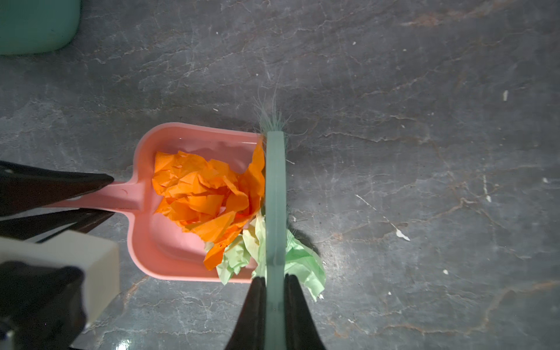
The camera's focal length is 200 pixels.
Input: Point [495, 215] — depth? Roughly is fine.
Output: 19 centimeters
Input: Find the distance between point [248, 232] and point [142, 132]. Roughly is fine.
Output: 16 centimeters
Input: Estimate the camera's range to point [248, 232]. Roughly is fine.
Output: 17 centimeters
